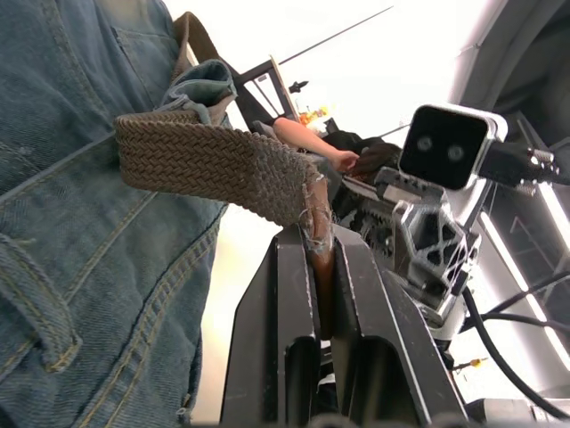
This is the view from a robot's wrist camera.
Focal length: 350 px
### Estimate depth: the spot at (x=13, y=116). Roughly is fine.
approx. 0.15 m

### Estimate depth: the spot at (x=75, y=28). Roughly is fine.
approx. 0.21 m

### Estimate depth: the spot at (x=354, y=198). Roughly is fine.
approx. 0.21 m

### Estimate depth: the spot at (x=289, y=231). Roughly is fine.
approx. 0.09 m

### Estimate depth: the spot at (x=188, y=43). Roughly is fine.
approx. 0.44 m

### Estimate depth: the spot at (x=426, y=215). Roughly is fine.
approx. 0.17 m

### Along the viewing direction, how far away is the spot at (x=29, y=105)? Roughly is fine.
approx. 0.16 m

